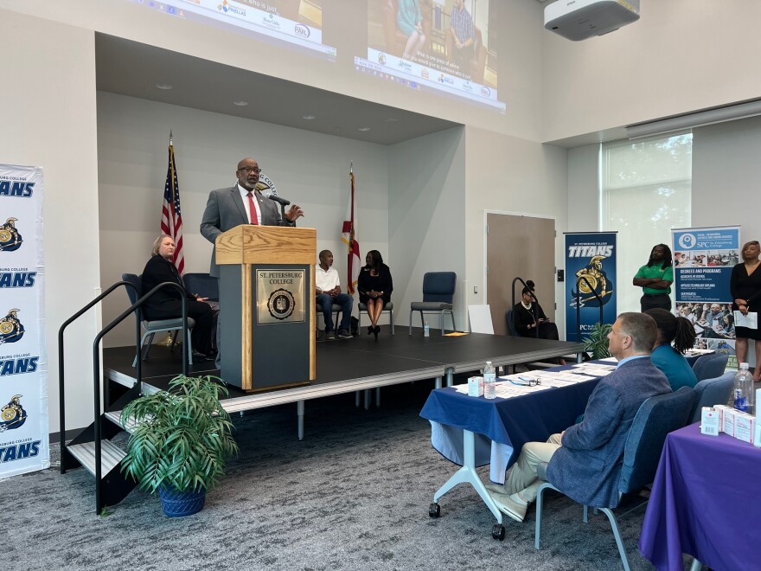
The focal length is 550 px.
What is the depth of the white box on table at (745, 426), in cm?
193.4
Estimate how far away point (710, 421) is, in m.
2.023
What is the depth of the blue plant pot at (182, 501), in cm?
286.7
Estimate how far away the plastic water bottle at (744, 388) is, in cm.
250.0
